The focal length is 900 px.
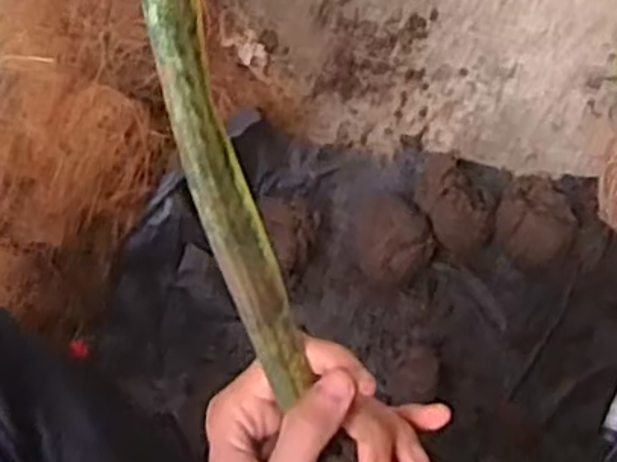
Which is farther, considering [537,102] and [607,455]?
[537,102]

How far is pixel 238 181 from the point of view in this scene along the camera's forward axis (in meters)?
0.332

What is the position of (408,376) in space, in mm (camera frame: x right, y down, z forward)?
(75, 111, 692)

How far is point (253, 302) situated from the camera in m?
0.333

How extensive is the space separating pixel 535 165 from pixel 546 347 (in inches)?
6.63

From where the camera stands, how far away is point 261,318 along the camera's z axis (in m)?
0.336

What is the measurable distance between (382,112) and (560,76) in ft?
0.545

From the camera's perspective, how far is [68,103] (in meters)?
0.707

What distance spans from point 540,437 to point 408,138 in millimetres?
280

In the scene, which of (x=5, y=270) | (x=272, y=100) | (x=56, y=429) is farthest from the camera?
(x=272, y=100)

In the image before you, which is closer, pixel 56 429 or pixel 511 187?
pixel 56 429

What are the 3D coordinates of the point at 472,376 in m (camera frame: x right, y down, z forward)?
(0.130, 0.117, 0.732)

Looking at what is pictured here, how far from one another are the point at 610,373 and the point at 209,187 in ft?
1.678

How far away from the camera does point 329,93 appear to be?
32.76 inches

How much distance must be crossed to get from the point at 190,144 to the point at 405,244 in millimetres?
451

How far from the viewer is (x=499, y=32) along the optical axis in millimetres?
863

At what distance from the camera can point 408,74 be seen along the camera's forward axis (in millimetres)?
848

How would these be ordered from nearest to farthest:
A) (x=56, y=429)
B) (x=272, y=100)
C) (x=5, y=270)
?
1. (x=56, y=429)
2. (x=5, y=270)
3. (x=272, y=100)

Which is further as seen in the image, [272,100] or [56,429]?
[272,100]

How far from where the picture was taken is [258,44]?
842 mm

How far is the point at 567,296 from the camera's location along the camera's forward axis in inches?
29.32

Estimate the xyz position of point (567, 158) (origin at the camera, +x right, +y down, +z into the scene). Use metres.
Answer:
(0.226, -0.064, 0.810)

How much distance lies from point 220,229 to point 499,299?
466 mm
